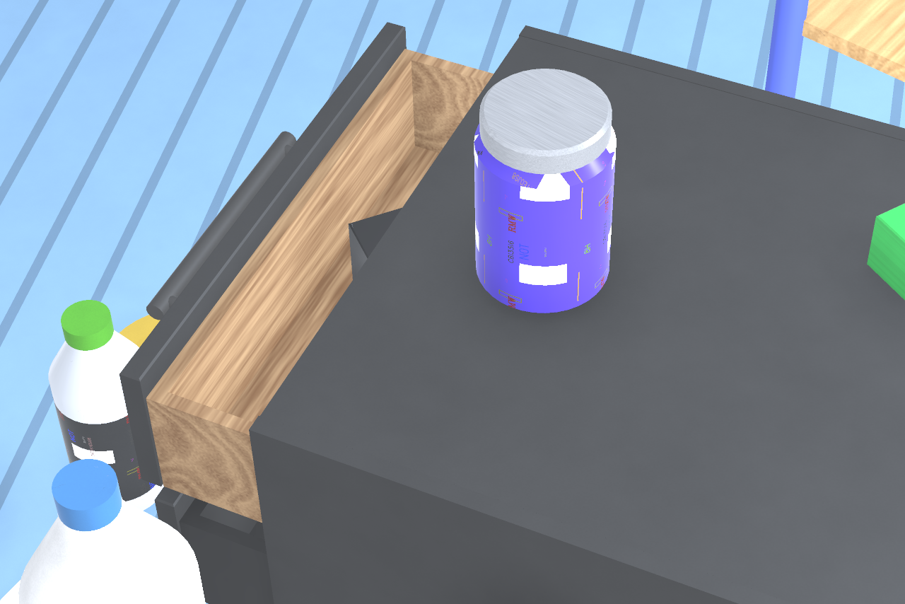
Which object, the jar @ (544,190) or the bottle @ (97,397), has more distance to the camera?
The bottle.
I wonder if the spot at pixel (124,438) is further away from the camera than the spot at pixel (552,21). (yes/no)
No.
Measure how far the bottle @ (97,397) and the jar @ (544,190) are from each other.
401 mm.
Is the camera closer to the spot at pixel (212,581) than to the spot at pixel (64,440)? (yes/no)
Yes.
What depth would a depth sensor at the camera report for the spot at pixel (658,136)?
1071 mm.
